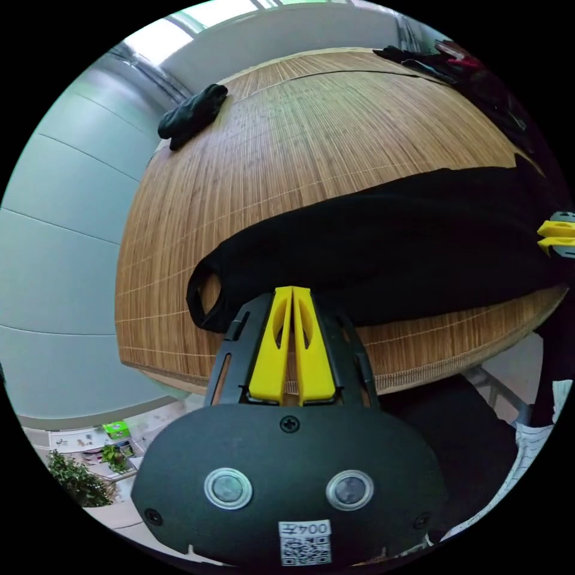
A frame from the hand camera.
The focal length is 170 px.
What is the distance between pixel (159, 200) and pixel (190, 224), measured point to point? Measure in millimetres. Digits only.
213
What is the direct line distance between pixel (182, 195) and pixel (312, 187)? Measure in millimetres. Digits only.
274
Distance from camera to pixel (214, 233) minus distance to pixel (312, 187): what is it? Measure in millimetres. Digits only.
40
